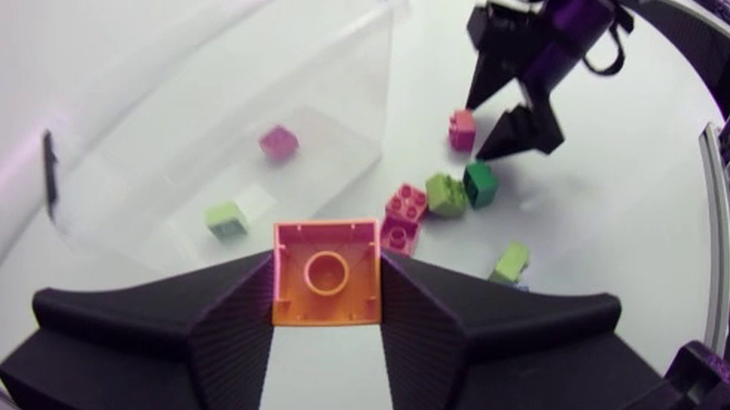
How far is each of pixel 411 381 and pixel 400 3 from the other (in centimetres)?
22.8

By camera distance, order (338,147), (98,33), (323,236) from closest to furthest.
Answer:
(323,236) → (338,147) → (98,33)

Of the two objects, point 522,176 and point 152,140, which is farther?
point 522,176

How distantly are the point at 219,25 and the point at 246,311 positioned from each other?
301mm

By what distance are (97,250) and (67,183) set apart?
0.067 meters

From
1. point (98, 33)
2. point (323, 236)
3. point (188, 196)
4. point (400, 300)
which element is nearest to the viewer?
point (400, 300)

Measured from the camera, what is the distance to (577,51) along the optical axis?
0.221 metres

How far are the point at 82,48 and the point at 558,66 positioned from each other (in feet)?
2.059

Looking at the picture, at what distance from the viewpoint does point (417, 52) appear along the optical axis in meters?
0.456

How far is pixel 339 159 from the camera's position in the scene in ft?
0.948

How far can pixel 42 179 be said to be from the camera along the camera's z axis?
363mm

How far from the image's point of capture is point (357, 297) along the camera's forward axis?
100mm

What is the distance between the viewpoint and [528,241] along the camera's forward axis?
28.7 centimetres

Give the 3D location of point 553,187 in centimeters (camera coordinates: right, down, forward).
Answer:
(19.7, -1.3, 31.2)

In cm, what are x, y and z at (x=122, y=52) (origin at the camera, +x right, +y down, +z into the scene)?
(-40.3, -24.8, 41.4)

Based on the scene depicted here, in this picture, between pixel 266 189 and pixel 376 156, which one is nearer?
pixel 266 189

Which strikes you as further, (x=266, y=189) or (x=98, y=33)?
(x=98, y=33)

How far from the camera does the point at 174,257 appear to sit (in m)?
0.198

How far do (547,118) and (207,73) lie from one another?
32.0cm

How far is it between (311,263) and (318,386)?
18.8 cm

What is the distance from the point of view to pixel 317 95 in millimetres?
204

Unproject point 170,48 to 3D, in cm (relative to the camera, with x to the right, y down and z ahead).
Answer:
(-17.6, -14.1, 24.5)

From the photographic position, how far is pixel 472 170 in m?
0.297
